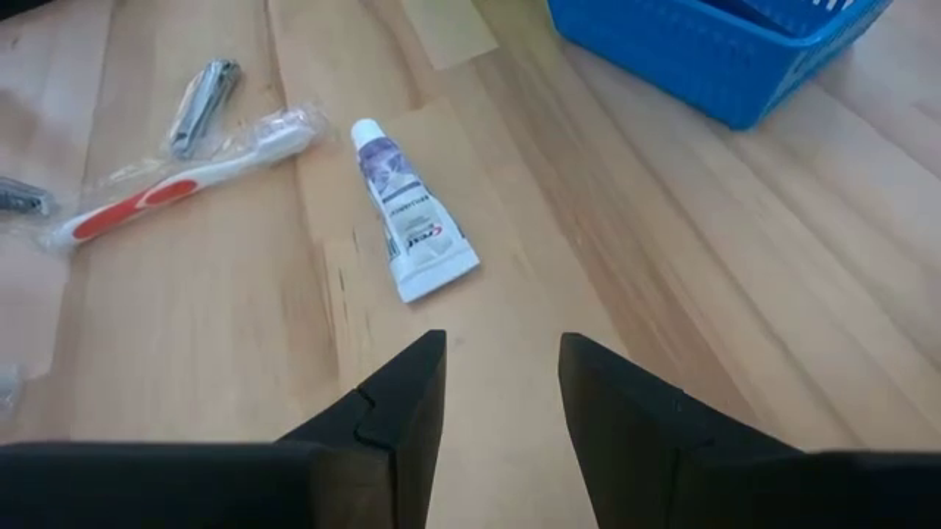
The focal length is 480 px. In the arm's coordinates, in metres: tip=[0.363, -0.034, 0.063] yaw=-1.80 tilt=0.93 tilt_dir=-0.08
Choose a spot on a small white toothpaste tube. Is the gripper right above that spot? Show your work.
Small white toothpaste tube: pixel (412, 219)
Going straight down, the gripper lands at: (538, 425)
Error right in the image ≈ -0.047 m
Error up in the image ≈ 0.088 m
Image right, in the arm's axes = (cos(yaw), sin(yaw)) = (cos(-1.80), sin(-1.80)) = (-0.227, -0.974)
Image up, in the arm's axes = (-sin(yaw), cos(yaw)) = (0.974, -0.227)
Move = error right · image right + error up · image up = -0.047 · (-0.227, -0.974) + 0.088 · (0.974, -0.227) = (0.096, 0.026) m
Goal = tip + move = (0.363, -0.034) + (0.096, 0.026) = (0.459, -0.008) m
Distance to move = √(0.096² + 0.026²) = 0.099 m
Lined up (within 0.02 m)? 0.099 ≥ 0.02, so no
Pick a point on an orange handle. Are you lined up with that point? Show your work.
Orange handle: pixel (124, 210)
Going straight down, the gripper lands at: (538, 425)
Error right in the image ≈ -0.217 m
Error up in the image ≈ 0.123 m
Image right, in the arm's axes = (cos(yaw), sin(yaw)) = (cos(-1.80), sin(-1.80)) = (-0.227, -0.974)
Image up, in the arm's axes = (-sin(yaw), cos(yaw)) = (0.974, -0.227)
Move = error right · image right + error up · image up = -0.217 · (-0.227, -0.974) + 0.123 · (0.974, -0.227) = (0.169, 0.183) m
Goal = tip + move = (0.363, -0.034) + (0.169, 0.183) = (0.532, 0.149) m
Distance to move = √(0.169² + 0.183²) = 0.249 m
Lined up (within 0.02 m)? 0.249 ≥ 0.02, so no
